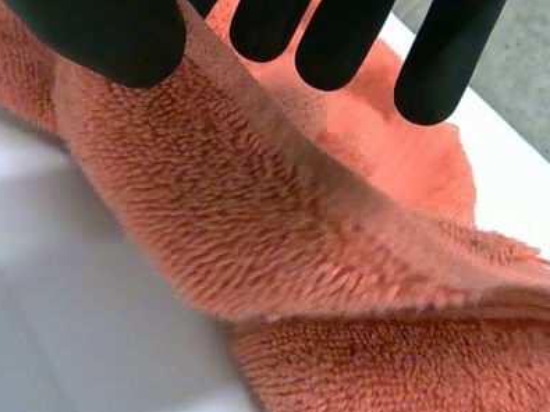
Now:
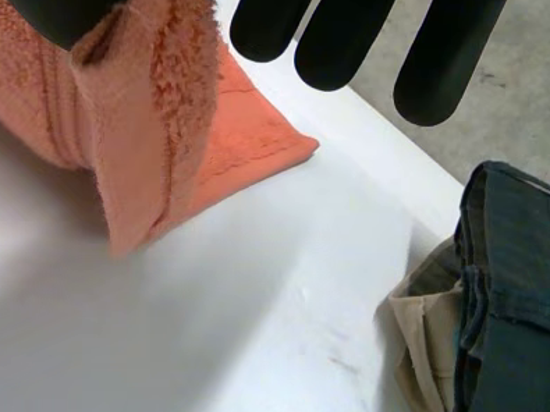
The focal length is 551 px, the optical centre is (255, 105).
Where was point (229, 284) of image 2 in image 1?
out of view
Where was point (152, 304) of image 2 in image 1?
out of view
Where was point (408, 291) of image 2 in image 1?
out of view
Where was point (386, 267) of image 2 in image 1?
out of view
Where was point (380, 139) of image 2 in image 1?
out of view
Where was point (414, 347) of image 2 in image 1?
out of view
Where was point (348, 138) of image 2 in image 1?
out of view
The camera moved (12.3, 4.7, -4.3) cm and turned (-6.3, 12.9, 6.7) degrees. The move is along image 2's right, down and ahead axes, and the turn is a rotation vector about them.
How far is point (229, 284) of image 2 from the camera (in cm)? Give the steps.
Same point in image 1: out of view, so can't triangulate
Depth ≈ 26.5 cm
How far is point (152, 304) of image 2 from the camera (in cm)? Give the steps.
Same point in image 1: out of view, so can't triangulate
Depth ≈ 23.0 cm
